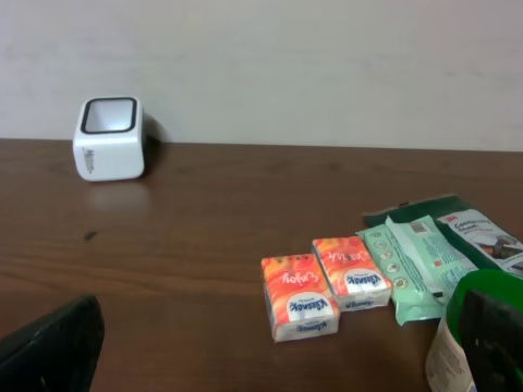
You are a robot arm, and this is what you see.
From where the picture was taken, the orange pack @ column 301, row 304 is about 28.1 cm away.
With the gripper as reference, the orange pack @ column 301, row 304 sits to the right.
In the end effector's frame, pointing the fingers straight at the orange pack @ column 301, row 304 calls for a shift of 2.0 cm to the right and 12.5 cm down.
